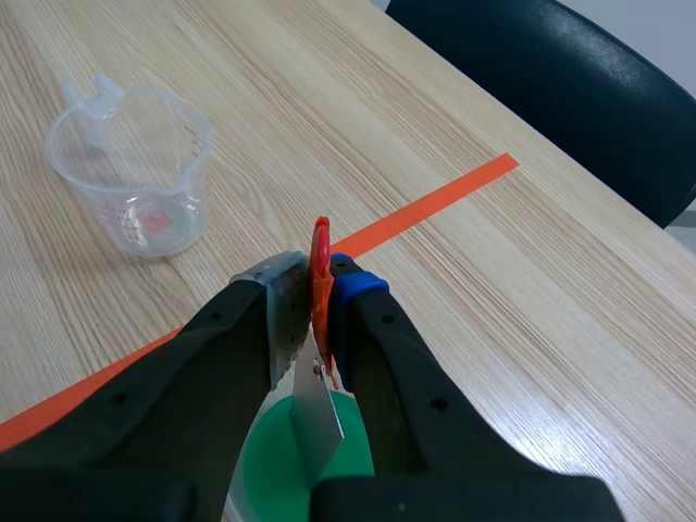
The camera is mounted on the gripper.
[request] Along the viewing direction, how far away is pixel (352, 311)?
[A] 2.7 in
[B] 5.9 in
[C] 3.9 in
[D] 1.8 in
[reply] [C]
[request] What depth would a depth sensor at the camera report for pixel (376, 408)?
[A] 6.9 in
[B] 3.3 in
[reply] [B]
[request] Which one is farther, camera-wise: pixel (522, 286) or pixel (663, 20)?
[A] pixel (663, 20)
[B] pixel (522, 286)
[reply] [A]
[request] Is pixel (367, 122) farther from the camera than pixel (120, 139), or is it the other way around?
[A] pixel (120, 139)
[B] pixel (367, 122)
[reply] [B]
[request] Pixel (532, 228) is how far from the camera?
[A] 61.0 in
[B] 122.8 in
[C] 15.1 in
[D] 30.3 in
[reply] [C]
